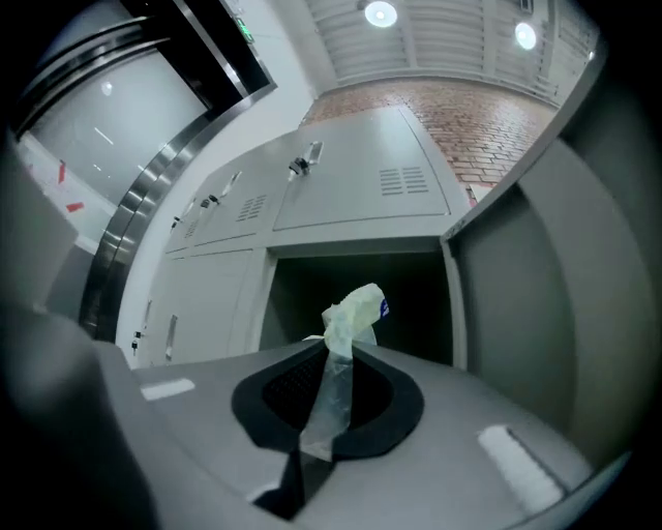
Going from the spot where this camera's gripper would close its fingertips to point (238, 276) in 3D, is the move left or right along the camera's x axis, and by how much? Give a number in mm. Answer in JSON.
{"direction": "left", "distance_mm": 145}

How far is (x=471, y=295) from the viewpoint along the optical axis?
115mm

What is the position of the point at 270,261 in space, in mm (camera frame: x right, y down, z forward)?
(-98, -2, 235)

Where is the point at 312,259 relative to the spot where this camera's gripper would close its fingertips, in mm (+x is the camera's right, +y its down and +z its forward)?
(-23, -58, 129)

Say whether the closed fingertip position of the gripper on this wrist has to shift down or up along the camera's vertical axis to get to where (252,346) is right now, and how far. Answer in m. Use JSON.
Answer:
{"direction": "down", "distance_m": 0.062}

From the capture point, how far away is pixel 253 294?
0.675ft

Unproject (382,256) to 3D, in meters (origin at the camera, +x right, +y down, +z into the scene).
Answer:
(0.066, -0.008, 0.204)

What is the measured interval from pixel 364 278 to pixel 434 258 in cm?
12.7

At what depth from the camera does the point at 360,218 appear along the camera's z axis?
20.2 cm

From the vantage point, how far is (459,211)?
0.161 metres

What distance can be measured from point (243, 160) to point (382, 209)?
56.5 cm

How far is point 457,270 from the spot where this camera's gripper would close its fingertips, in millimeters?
142

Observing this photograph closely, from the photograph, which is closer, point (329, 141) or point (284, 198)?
point (284, 198)

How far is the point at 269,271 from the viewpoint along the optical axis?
0.762 feet

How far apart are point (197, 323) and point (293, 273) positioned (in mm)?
206

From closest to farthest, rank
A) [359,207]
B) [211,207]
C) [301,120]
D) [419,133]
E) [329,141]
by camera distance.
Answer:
1. [359,207]
2. [419,133]
3. [329,141]
4. [211,207]
5. [301,120]

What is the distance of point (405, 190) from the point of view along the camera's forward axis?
19.8 cm

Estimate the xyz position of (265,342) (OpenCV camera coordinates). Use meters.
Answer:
(-0.101, 0.119, 0.208)

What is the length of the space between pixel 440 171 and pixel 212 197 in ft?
1.731

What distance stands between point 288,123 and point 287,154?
5.411 feet

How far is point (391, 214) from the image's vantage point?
190 millimetres

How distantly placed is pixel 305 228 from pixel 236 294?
5.81 inches

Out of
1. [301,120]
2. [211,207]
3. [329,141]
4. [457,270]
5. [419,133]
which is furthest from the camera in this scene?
[301,120]

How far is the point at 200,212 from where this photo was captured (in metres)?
0.417

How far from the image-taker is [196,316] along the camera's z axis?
9.04 inches

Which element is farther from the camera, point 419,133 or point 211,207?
point 211,207

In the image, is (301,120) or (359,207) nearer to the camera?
(359,207)
